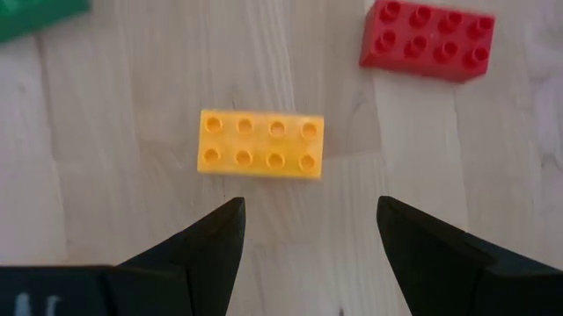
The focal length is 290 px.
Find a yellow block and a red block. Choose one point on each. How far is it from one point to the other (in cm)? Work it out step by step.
Yellow block: at (260, 143), depth: about 14.2 cm
Red block: at (427, 39), depth: about 14.3 cm
Difference in the image plane: about 10.0 cm
Depth difference = 14.3 - 14.2 = 0.1 cm
Straight-line distance = sqrt(difference in the image plane^2 + depth difference^2) = sqrt(10.0^2 + 0.1^2) = 10.0 cm
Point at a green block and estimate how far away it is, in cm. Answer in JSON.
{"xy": [36, 17], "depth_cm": 15.1}
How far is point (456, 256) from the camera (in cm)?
6.3
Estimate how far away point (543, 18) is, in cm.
16.8
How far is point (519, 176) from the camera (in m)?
0.17
